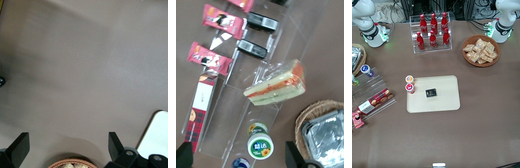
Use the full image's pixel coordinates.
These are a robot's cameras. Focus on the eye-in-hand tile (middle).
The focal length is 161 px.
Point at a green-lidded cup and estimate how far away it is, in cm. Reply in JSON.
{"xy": [261, 146], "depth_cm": 33.7}
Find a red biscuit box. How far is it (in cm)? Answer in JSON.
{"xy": [198, 116], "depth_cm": 44.5}
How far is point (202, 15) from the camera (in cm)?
49.9
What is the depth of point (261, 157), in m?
0.342
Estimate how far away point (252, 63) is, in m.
0.528
